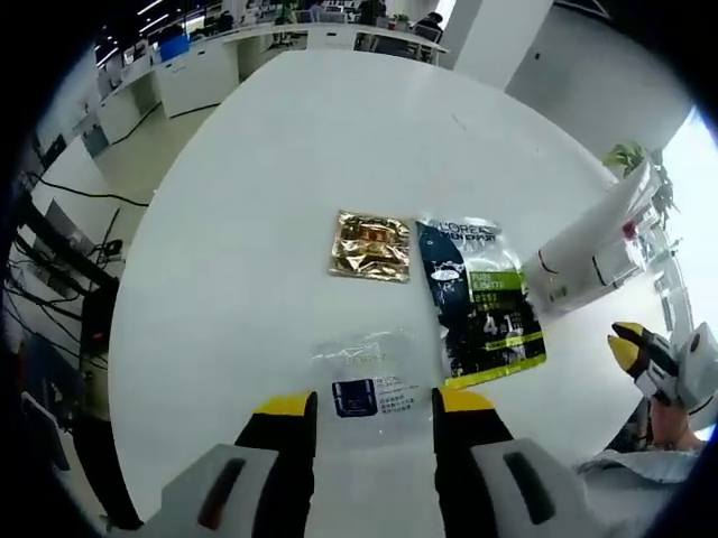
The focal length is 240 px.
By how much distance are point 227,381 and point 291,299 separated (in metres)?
0.08

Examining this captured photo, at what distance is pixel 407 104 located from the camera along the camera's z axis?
13.11 inches

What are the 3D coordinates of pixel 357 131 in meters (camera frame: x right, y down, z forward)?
(-0.016, -0.199, 0.265)

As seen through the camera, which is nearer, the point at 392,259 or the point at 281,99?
the point at 392,259

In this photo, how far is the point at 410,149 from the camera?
264mm

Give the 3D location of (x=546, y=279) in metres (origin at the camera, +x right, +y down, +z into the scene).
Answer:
(0.178, -0.004, 0.189)

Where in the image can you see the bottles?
(589, 252)

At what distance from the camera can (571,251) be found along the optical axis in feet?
0.51

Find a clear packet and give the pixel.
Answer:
(369, 376)

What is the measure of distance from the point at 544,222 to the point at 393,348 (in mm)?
291

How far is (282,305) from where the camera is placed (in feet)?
0.54

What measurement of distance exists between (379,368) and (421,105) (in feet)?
1.44

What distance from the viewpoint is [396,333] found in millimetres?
170

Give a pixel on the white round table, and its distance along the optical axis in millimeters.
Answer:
[258, 179], 206 millimeters

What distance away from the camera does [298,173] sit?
21.7cm

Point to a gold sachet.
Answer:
(369, 244)

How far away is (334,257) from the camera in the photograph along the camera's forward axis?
0.608ft

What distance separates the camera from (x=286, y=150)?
230 millimetres

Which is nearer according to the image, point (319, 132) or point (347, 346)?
point (347, 346)

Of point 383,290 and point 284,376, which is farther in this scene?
point 383,290

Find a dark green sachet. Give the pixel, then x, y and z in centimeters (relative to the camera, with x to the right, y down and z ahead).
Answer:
(478, 297), at (9.3, 1.2, 18.8)
